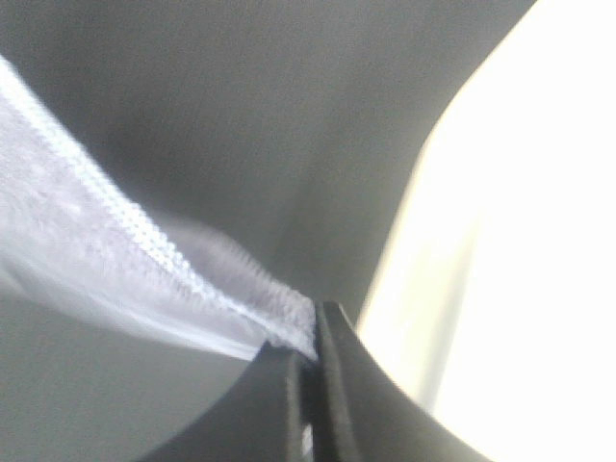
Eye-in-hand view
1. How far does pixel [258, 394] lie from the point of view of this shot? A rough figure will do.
Approximately 8 cm.
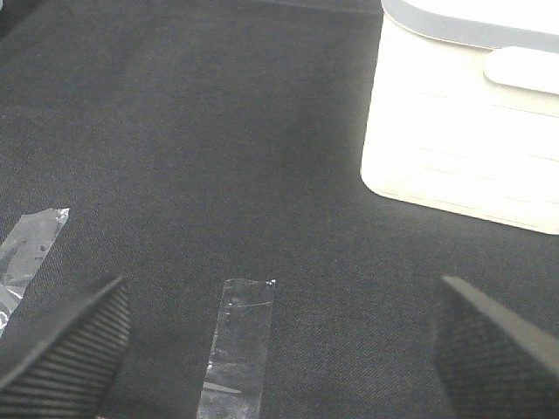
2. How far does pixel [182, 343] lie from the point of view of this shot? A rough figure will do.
Approximately 33 cm.
